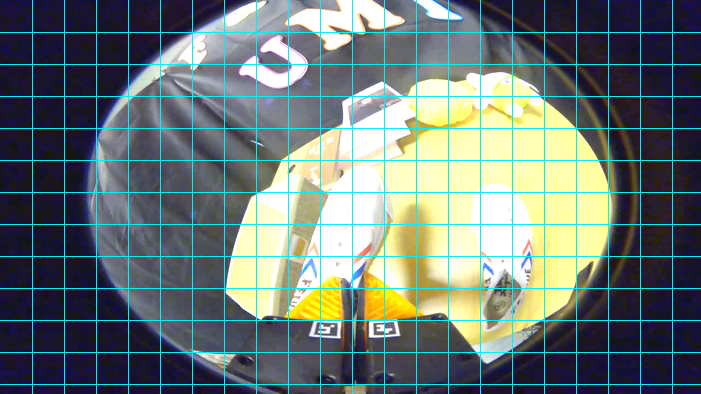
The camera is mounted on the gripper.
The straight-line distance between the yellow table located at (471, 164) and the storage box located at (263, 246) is 50.2 centimetres.
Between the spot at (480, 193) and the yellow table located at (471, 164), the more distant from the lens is the yellow table located at (471, 164).
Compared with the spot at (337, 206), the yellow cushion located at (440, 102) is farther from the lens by 14.1 centimetres.
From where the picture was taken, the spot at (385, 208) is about 15.5 centimetres away.
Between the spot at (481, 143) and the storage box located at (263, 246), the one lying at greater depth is the storage box located at (263, 246).
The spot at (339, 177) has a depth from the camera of 48.3 centimetres.
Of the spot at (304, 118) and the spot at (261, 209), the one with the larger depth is the spot at (304, 118).
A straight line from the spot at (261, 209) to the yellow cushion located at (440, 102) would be 51.1 centimetres long.
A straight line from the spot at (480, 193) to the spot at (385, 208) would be 18.6 centimetres long.
